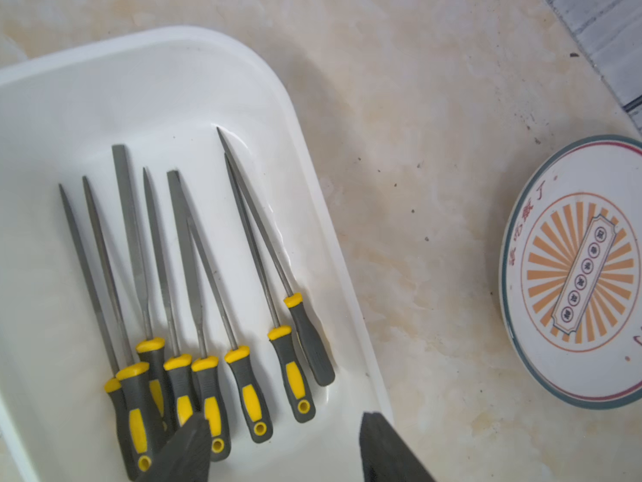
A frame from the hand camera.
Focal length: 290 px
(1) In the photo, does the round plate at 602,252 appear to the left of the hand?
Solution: No.
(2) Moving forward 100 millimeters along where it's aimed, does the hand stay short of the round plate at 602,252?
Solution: Yes.
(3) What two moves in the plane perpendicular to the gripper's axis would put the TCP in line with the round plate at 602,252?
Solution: Right: 259 millimeters, down: 22 millimeters.
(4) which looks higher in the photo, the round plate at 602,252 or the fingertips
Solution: The round plate at 602,252.
